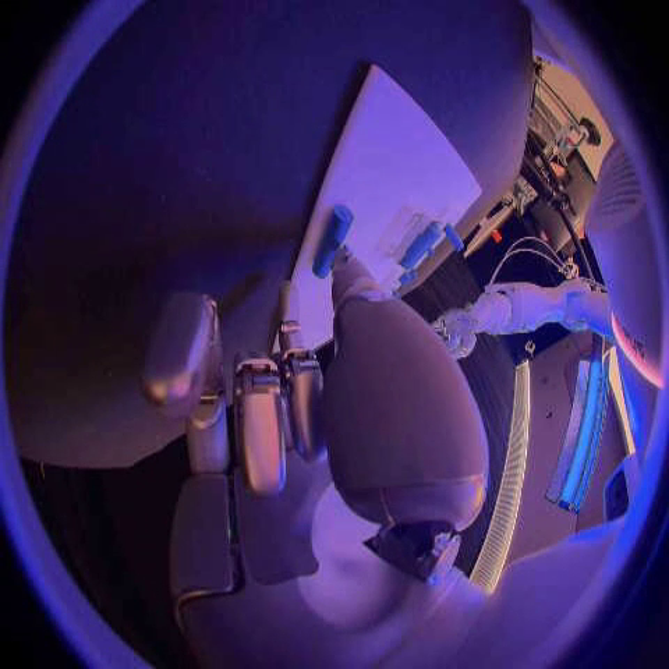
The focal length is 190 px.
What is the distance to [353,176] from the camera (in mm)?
103

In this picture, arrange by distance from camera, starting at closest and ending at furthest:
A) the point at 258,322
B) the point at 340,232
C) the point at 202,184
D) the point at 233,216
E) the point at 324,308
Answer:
the point at 202,184, the point at 233,216, the point at 340,232, the point at 258,322, the point at 324,308

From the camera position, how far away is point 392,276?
0.343 m

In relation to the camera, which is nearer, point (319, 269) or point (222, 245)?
point (222, 245)

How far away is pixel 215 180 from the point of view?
0.205 ft

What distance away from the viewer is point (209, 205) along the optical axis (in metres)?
0.069

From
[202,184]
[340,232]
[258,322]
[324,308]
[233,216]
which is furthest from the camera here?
[324,308]

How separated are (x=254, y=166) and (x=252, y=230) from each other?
1.33 inches

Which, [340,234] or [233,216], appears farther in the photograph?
[340,234]

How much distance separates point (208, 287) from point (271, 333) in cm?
11.6

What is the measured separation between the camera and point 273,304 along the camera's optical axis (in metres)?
0.176

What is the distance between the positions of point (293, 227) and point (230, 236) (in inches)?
1.69

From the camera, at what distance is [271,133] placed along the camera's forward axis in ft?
0.199

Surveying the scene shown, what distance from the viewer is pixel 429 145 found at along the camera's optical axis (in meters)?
0.109

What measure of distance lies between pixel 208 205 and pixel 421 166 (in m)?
0.163

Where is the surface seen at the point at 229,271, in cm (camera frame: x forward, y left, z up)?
(10.9, 6.5, 3.3)

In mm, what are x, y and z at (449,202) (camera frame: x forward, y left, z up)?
(216, -177, 155)

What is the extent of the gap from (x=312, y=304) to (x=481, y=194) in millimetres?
404

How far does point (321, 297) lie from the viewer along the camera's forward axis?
0.724ft

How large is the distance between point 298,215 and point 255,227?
2.9cm

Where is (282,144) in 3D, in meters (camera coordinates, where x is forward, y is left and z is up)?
(0.068, 0.022, 0.071)

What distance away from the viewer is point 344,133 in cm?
7.6

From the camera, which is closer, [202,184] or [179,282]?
[202,184]
